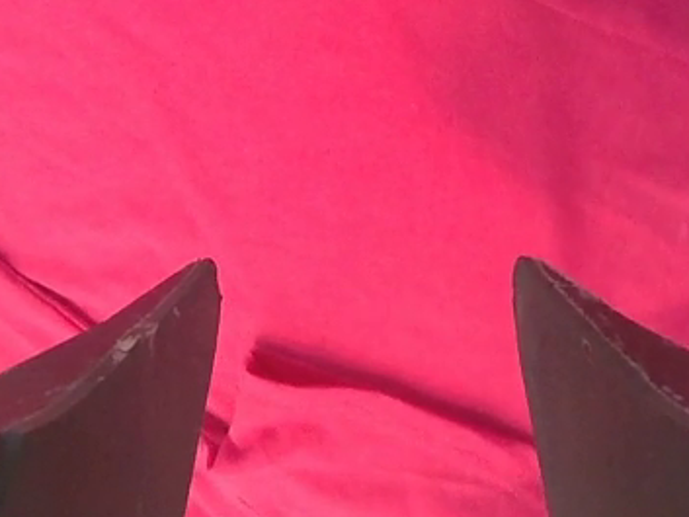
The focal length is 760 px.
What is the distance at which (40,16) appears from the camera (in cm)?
28.4

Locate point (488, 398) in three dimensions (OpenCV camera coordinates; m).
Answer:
(0.048, 0.047, 0.267)

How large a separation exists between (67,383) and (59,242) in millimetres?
266

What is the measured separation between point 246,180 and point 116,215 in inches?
2.88

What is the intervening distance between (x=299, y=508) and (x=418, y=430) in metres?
0.093

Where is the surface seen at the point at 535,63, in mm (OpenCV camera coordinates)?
(51, -53, 204)

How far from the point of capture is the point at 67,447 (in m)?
0.081

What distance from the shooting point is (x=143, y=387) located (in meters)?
0.106

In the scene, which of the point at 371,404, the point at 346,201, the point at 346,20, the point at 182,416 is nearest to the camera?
the point at 182,416

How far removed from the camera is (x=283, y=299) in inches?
11.46

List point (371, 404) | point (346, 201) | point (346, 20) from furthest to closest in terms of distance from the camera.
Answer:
point (371, 404), point (346, 201), point (346, 20)

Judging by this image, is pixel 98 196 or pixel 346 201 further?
pixel 98 196

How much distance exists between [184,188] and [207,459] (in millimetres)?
136

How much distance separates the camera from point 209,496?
374 millimetres

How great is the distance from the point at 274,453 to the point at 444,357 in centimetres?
10.8

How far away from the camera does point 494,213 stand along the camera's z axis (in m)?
0.230

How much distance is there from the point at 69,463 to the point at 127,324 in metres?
0.033

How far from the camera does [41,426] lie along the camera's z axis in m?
0.077

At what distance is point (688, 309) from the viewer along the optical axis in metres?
0.223

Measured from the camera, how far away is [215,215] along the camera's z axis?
286mm

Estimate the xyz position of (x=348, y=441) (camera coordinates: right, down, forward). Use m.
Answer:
(0.001, 0.070, 0.310)

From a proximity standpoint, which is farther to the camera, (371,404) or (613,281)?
(371,404)
